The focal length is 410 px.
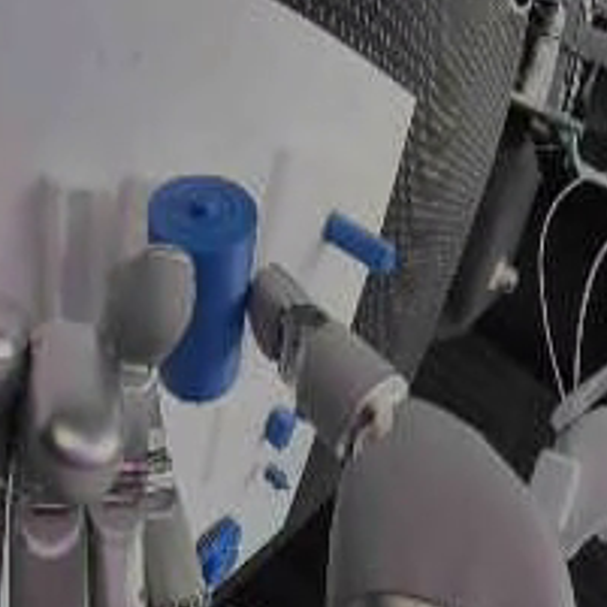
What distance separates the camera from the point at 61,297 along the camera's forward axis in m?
0.12

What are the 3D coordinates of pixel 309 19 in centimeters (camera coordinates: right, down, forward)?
(0.7, -10.9, 18.3)

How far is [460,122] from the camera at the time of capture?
423 millimetres

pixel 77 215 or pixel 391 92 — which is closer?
pixel 77 215

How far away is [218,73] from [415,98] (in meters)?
0.20

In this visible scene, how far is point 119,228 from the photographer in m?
0.13

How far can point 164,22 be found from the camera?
121 millimetres

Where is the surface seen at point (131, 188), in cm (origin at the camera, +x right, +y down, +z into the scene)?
(-5.8, -3.4, 13.2)

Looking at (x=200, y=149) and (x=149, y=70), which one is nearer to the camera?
(x=149, y=70)

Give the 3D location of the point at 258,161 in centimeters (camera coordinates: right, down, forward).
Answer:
(-1.9, -5.2, 18.1)

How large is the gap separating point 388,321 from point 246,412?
238 millimetres

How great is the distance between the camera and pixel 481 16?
0.38 m

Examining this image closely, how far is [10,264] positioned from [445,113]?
1.236 ft

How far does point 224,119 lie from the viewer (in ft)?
0.52

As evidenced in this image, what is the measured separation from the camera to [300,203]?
0.716 ft

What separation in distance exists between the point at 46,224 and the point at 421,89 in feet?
0.95

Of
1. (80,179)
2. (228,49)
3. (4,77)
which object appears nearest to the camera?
(4,77)

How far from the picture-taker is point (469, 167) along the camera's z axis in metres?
0.52

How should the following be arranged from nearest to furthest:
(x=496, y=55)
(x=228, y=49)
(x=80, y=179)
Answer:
(x=80, y=179)
(x=228, y=49)
(x=496, y=55)

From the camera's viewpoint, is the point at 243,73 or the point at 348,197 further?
the point at 348,197

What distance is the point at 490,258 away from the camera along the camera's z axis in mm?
1392

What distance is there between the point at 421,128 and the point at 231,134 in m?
0.23

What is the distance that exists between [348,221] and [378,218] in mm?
88
